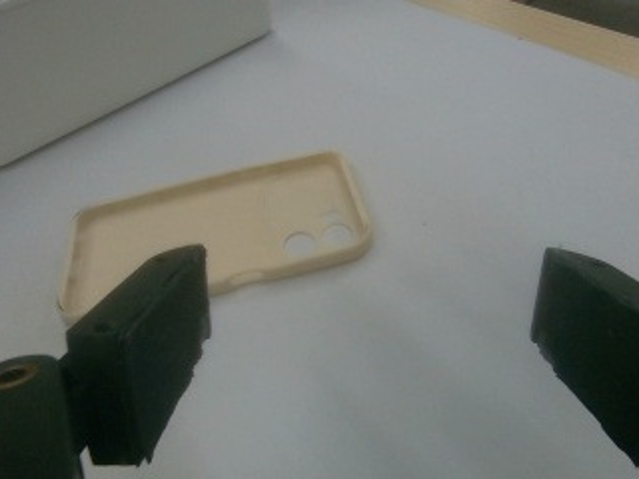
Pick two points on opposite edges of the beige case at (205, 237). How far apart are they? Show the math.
True size ≈ 17.0 cm
Edges: (67, 271), (360, 199)
Size in the image = √((360 − 67)² + (271 − 199)²) = 302 px
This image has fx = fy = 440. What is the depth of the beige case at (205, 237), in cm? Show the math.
Depth = focal length × true size / size in the image = 440 × 17.0 / 302 = 24.8 cm
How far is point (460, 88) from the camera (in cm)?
31.2
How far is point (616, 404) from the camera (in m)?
0.074
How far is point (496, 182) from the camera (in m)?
0.254
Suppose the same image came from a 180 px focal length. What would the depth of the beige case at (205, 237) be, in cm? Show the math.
Depth = focal length × true size / size in the image = 180 × 17.0 / 302 = 10.1 cm
